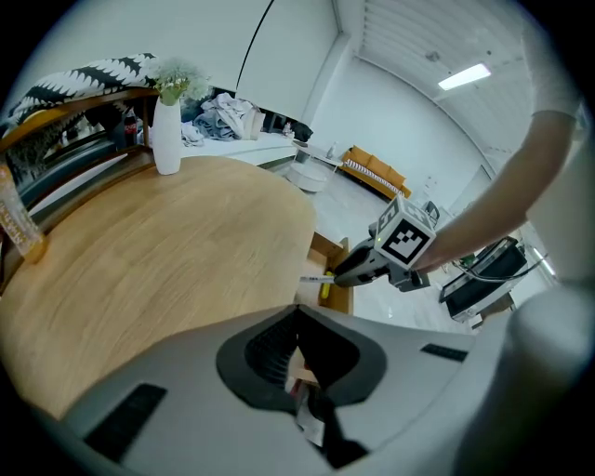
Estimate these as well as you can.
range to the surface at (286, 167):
1987 millimeters.
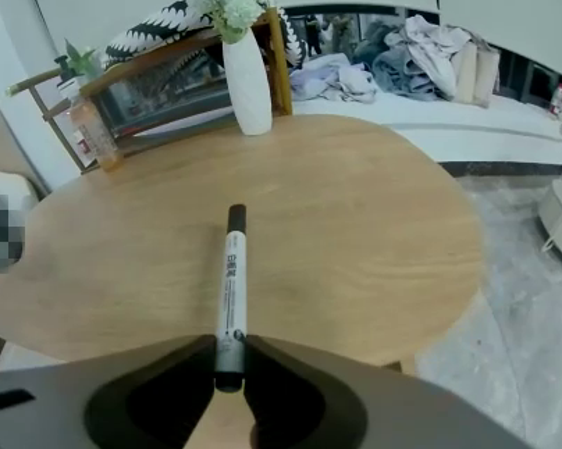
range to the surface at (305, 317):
149 millimeters.
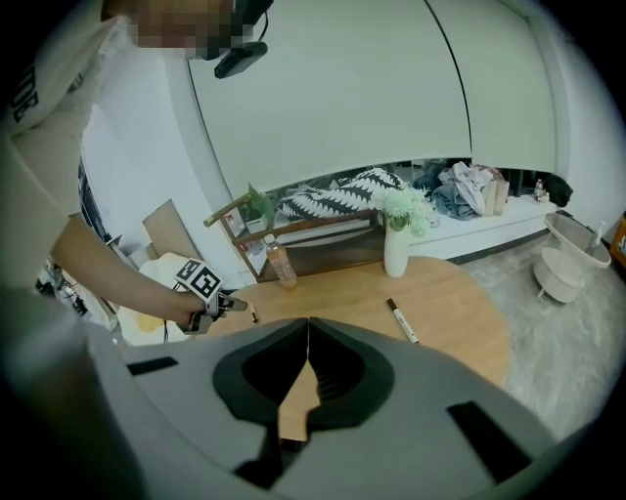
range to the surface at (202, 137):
747 millimeters.
